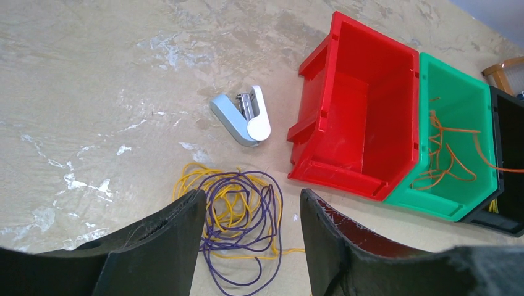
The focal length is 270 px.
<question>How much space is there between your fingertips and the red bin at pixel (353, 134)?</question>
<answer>242 mm</answer>
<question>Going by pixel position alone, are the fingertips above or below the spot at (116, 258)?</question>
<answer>above</answer>
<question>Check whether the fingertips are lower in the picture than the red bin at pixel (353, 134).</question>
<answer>yes</answer>
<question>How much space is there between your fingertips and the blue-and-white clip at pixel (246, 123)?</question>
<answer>140 mm</answer>
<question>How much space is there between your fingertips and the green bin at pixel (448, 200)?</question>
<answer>294 mm</answer>
